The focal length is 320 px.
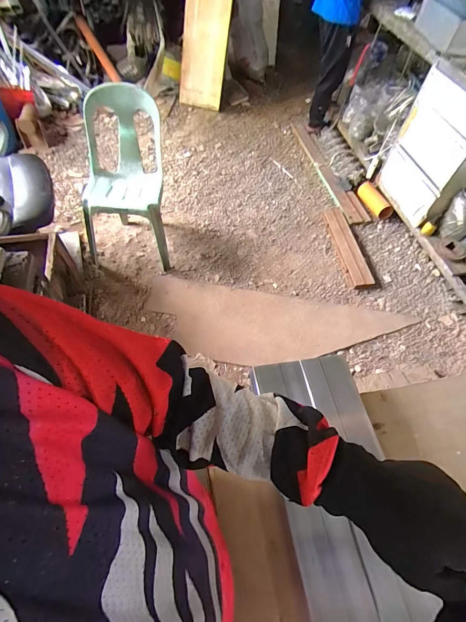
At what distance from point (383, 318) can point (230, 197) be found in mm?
1303

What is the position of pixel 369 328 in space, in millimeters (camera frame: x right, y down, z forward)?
(757, 95, 1786)

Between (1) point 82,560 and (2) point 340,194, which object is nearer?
(1) point 82,560

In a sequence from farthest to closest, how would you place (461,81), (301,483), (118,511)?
(461,81)
(301,483)
(118,511)

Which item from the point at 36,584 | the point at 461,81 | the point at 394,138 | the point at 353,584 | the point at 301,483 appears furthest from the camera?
the point at 394,138

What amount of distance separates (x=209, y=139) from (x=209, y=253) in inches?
48.81

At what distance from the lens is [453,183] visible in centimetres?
176.0

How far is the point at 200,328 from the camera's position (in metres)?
1.733

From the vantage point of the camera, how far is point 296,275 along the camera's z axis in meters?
1.961

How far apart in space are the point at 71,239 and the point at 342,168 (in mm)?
1973

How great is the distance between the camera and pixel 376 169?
2.233m

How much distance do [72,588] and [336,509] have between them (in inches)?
8.11

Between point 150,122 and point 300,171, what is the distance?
4.034ft

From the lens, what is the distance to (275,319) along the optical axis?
1741 mm

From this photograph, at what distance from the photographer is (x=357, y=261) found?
199.9 cm

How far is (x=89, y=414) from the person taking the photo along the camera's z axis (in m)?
0.237

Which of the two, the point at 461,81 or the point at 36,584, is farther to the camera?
the point at 461,81

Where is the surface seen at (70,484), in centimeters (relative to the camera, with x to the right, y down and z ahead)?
(-10.7, 11.4, 21.2)

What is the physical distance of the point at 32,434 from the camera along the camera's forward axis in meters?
0.198

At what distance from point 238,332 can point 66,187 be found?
164.8cm

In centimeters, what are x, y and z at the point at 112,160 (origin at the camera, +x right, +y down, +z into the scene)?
(-90.4, -112.5, 241.2)

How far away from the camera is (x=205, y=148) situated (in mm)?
2540
